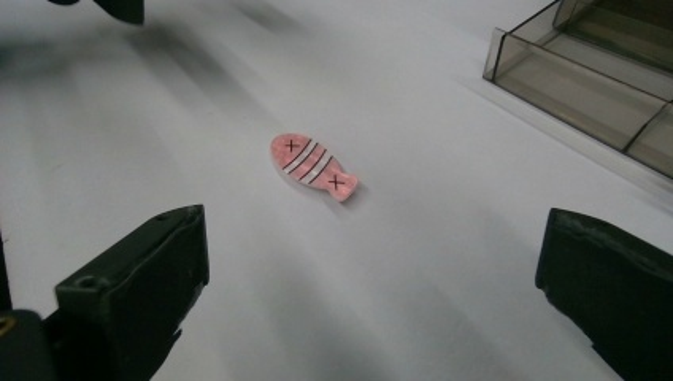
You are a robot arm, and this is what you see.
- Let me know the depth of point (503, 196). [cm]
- about 15.1 centimeters
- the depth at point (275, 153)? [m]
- about 0.179 meters
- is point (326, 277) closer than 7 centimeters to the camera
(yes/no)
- no
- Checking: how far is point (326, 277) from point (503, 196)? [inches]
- about 3.3 inches
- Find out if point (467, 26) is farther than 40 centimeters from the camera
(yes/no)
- no
